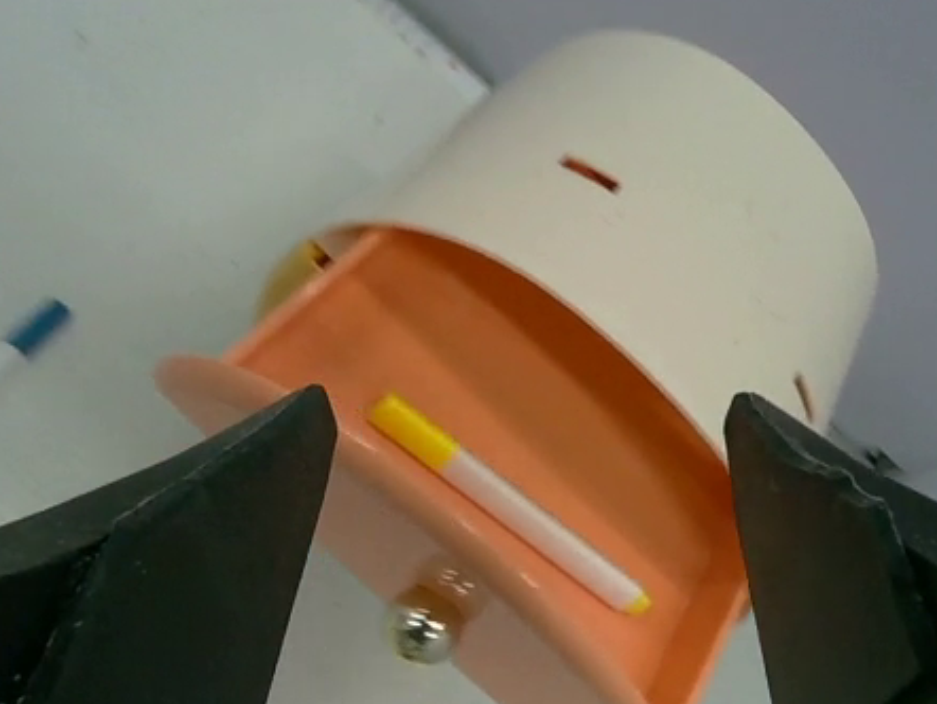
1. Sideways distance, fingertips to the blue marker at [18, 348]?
left by 25.3cm
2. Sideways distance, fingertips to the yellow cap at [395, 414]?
left by 5.1cm
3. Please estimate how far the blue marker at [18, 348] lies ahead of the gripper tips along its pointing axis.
15.2cm
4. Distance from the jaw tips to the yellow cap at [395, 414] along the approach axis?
7.3cm
